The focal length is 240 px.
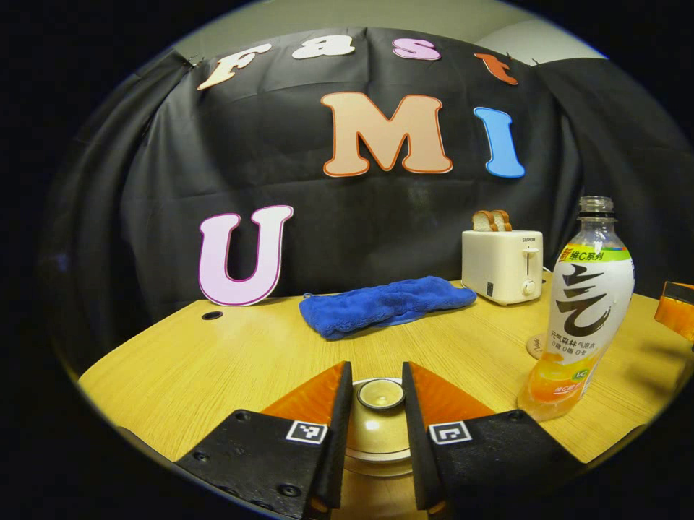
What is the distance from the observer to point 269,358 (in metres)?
0.282

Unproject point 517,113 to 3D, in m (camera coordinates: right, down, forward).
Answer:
(0.569, -0.603, 0.486)

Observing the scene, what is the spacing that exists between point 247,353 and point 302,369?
102 millimetres

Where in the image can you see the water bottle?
[577,317]

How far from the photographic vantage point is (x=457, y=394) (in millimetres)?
91

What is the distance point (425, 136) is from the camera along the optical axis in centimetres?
54.8

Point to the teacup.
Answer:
[379, 434]

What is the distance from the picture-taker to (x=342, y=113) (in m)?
0.537

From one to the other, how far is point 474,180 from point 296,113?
1.882 feet

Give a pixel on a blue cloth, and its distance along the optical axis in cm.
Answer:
[387, 304], 39.3 cm

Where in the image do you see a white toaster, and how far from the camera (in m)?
[503, 266], 0.359 m

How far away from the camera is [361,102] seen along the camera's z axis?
0.530 m

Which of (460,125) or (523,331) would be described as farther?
(460,125)

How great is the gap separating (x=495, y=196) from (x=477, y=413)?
2.252ft

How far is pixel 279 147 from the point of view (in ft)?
1.853

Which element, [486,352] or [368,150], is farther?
[368,150]

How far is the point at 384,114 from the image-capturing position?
544mm

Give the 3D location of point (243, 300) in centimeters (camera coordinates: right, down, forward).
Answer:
(-26.8, 11.4, 54.9)

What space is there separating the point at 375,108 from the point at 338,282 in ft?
1.909

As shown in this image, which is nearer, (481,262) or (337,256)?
(481,262)

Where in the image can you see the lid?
[380, 393]

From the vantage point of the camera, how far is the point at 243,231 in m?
0.604
